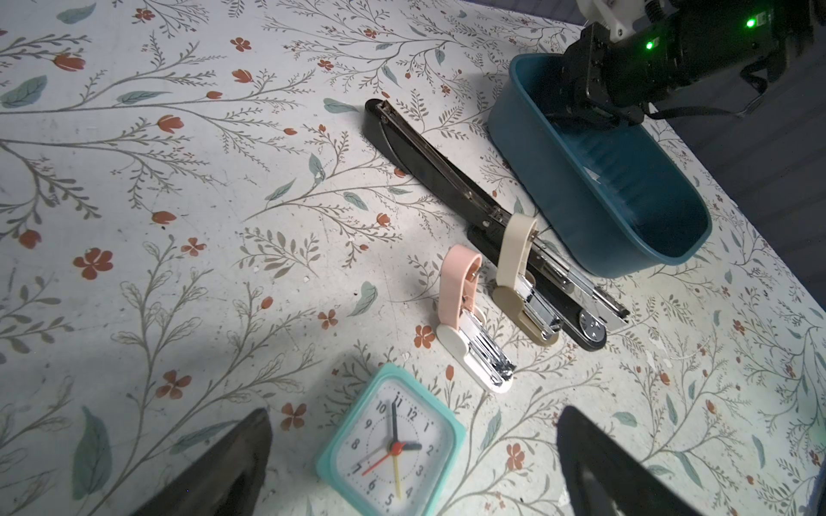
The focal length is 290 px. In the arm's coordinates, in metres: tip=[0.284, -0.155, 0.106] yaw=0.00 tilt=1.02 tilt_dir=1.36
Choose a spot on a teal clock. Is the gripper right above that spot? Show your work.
Teal clock: at (388, 457)
Going straight down, the gripper lands at: (367, 429)
Error right in the picture ≈ 0.012 m
Error up in the picture ≈ -0.012 m
Picture right, in the arm's axes = (cos(yaw), sin(yaw)) = (cos(0.00), sin(0.00)) = (1.000, 0.000)
Picture up, in the arm's axes = (-sin(yaw), cos(yaw)) = (0.000, 1.000)
Move = error right × picture right + error up × picture up = 0.012 × (1.000, 0.000) + (-0.012) × (0.000, 1.000) = (0.012, -0.012) m
Target = tip + move = (0.284, -0.155) + (0.012, -0.012) = (0.296, -0.167) m
Length of the move = √(0.012² + (-0.012)²) = 0.017 m
Lined up (within 0.02 m)? 0.017 < 0.02, so yes
